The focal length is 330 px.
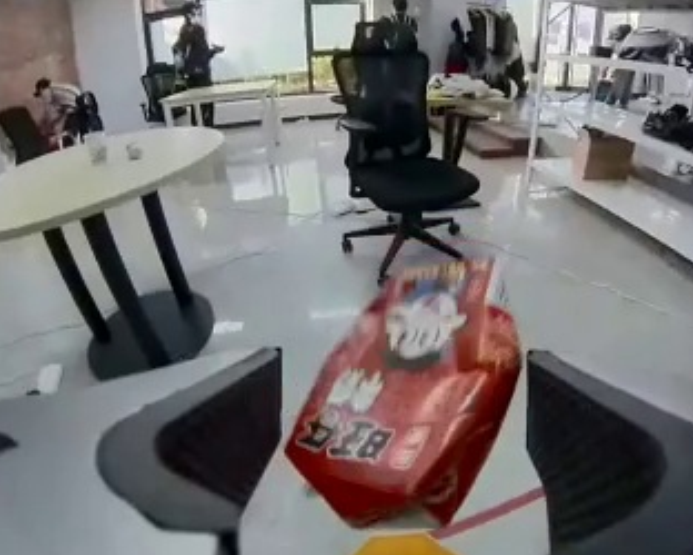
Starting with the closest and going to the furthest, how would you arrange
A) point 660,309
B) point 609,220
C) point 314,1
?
point 660,309
point 609,220
point 314,1

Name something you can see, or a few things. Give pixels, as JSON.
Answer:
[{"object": "red snack bag", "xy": [407, 382]}]

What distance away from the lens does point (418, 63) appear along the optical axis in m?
1.537

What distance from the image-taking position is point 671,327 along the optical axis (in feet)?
4.053

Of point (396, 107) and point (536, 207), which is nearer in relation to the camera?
point (396, 107)

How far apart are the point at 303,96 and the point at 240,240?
4.130 metres

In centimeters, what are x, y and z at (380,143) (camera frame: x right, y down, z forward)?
(17.8, -71.9, 170.7)

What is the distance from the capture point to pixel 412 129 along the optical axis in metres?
1.689

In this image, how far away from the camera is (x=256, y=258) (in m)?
2.077

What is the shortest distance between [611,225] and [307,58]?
5.303m

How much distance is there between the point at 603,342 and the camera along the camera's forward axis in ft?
4.208

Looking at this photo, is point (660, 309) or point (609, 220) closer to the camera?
point (660, 309)

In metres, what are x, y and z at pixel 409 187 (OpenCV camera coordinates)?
(0.285, -0.402, 1.468)

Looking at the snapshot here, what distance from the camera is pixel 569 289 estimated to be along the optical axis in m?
1.566

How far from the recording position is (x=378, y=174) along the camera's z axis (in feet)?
5.295

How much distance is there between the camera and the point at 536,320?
1.456 meters

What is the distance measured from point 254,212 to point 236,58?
4067 mm

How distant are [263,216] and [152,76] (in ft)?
13.251
